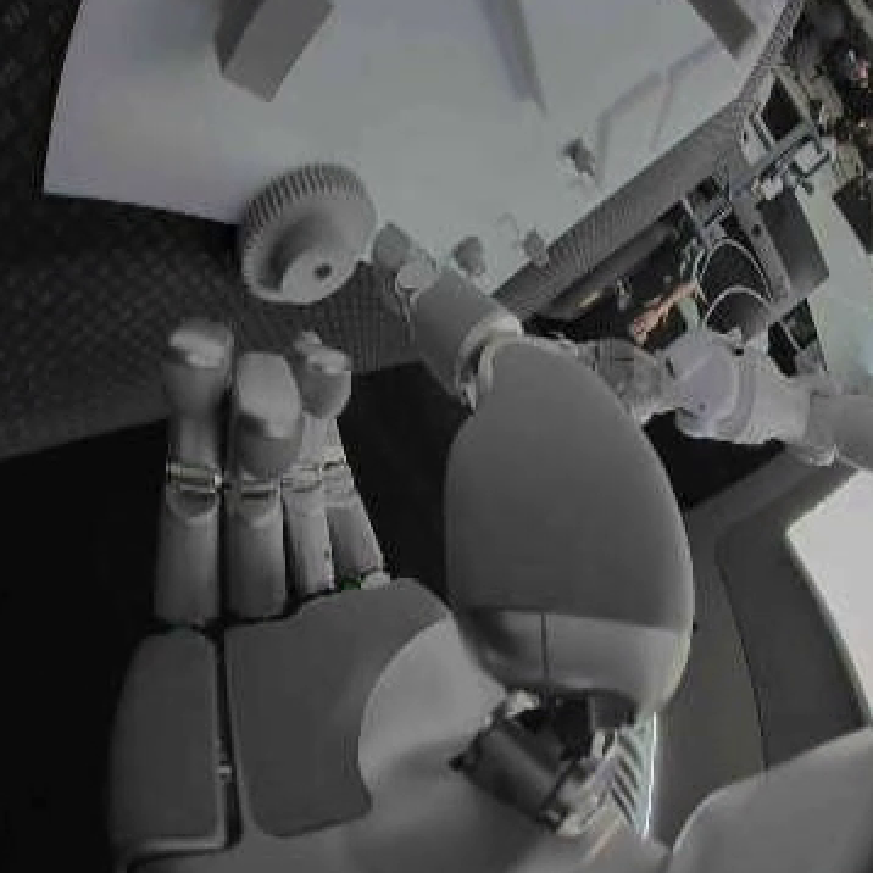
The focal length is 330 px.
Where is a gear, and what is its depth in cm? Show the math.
Position in the image: (306, 228)
Endpoints: (248, 290), (360, 178)
Apparent size = sqrt((360 - 248)**2 + (290 - 178)**2) = 158 px
True size ~ 5.9 cm
Distance from the camera = focal length * true size / apparent size = 330 * 5.9 / 158 = 12.3 cm
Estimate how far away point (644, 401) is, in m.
0.297
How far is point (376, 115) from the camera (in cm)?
10.4
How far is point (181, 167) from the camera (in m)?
0.082
